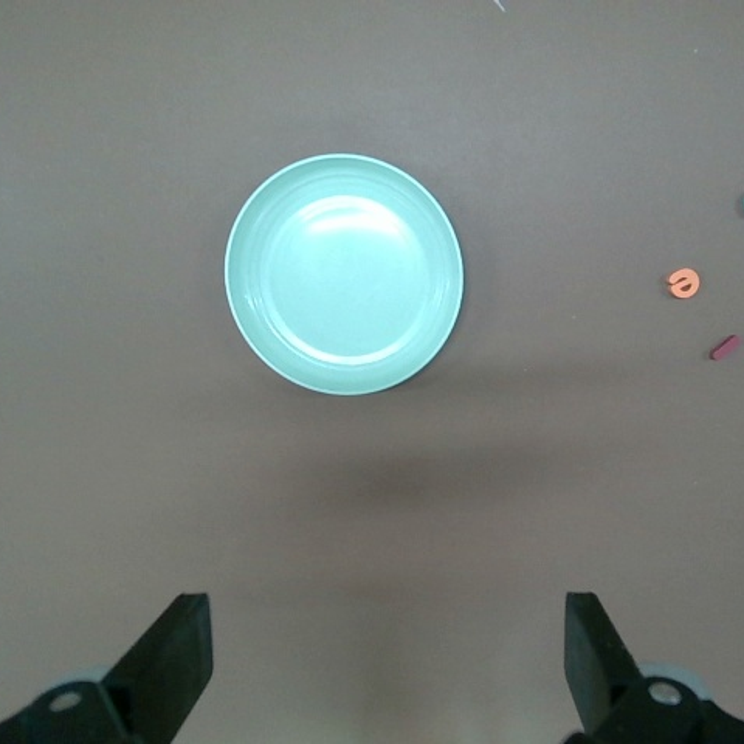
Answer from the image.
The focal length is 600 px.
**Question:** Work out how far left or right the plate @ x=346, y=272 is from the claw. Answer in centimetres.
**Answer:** Roughly 6.0 centimetres left for the plate @ x=346, y=272.

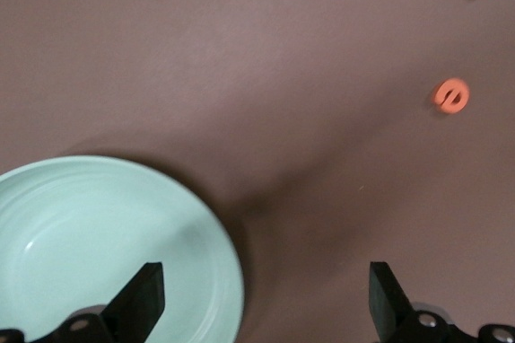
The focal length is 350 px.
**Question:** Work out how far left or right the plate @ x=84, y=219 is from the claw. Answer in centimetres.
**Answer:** Roughly 13.3 centimetres left for the plate @ x=84, y=219.

